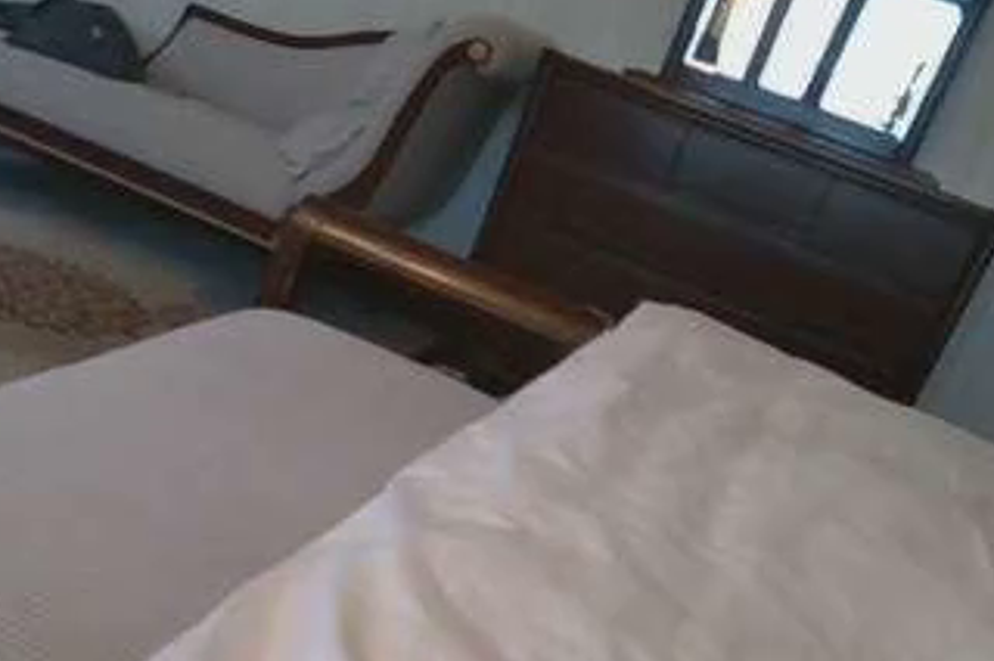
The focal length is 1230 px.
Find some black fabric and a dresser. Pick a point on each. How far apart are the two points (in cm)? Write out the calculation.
Black fabric: at (69, 29), depth ~ 337.6 cm
Dresser: at (647, 190), depth ~ 288.1 cm
Difference in the image plane ~ 158.4 cm
Depth difference = 337.6 - 288.1 = 49.5 cm
Total distance = sqrt(difference in the image plane**2 + depth difference**2) = sqrt(158.4**2 + 49.5**2) = 166.0 cm
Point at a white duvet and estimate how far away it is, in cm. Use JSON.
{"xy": [697, 553], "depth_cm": 82.4}
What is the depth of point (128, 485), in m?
1.04
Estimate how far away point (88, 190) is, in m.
3.60
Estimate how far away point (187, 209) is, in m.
3.05
